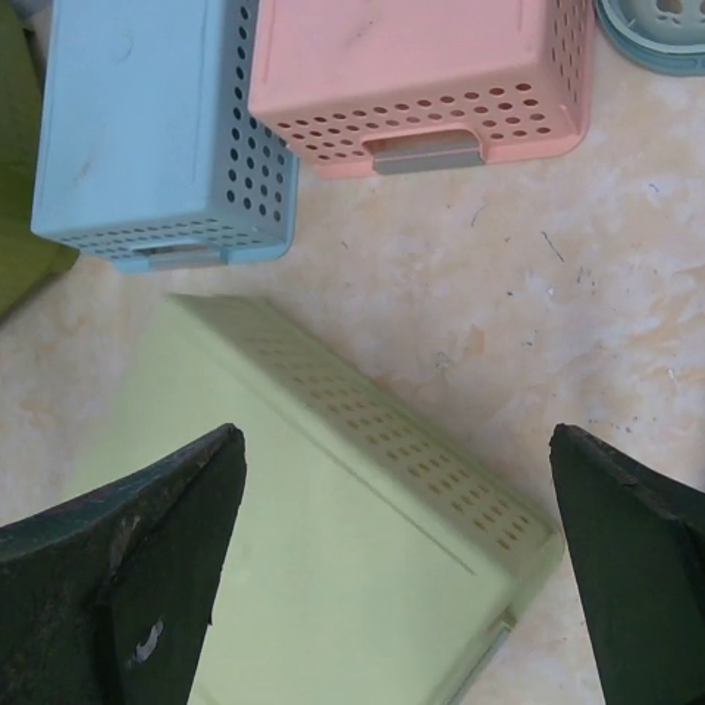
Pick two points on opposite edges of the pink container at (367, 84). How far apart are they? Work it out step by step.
Actual size ≈ 21.1 cm
Edges: (251, 88), (589, 88)
Apparent size = 589 − 251 = 338 px
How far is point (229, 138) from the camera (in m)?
0.390
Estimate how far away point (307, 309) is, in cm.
43.2
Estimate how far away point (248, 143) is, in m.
0.405
